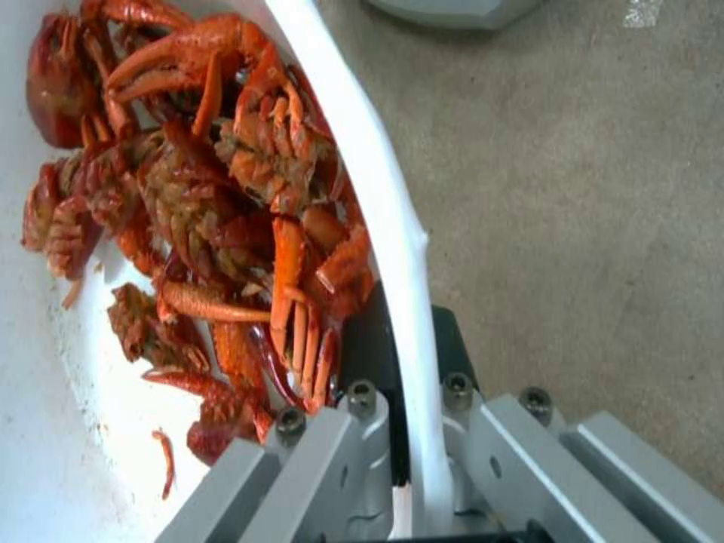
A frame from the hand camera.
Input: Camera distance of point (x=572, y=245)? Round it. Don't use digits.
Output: sixty-seven centimetres
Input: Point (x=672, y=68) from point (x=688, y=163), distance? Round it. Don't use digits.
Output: twelve centimetres
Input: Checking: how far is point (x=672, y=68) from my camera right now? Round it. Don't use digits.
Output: fifty-nine centimetres
